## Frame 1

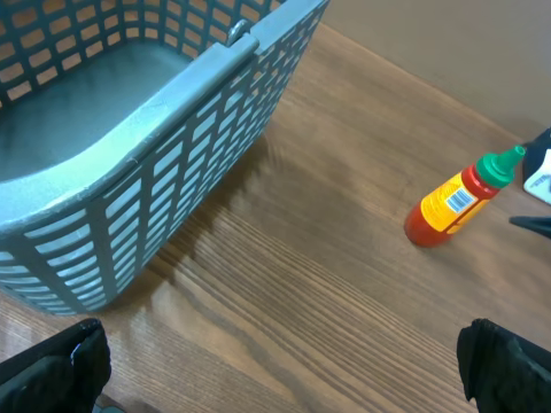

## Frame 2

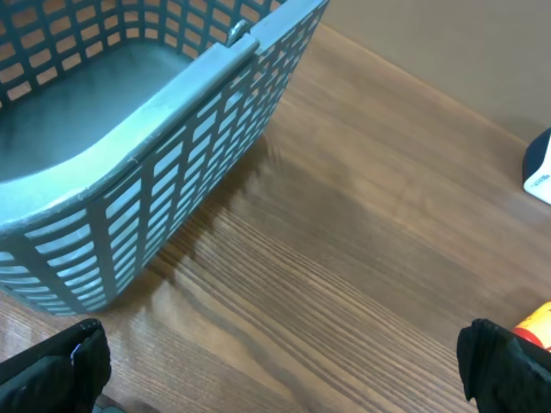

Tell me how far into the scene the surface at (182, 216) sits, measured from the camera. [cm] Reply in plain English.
The depth is 36.9 centimetres.
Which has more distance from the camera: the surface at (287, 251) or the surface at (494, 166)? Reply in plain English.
The surface at (494, 166) is deeper.
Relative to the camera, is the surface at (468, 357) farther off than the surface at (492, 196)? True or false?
false
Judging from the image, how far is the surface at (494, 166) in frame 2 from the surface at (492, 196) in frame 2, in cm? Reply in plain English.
I get 7.3 centimetres.
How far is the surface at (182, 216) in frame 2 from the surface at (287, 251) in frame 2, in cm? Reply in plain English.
roughly 14.1 centimetres
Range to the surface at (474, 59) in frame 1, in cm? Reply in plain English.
66.4 centimetres.
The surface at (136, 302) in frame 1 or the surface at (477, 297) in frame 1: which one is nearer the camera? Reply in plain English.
Closer: the surface at (136, 302) in frame 1
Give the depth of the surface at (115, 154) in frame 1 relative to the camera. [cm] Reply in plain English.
Roughly 12.9 centimetres from the viewpoint.
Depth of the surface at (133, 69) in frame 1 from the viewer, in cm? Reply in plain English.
It's 50.8 centimetres away.
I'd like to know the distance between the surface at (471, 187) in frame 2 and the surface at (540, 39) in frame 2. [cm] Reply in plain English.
Approximately 27.3 centimetres.
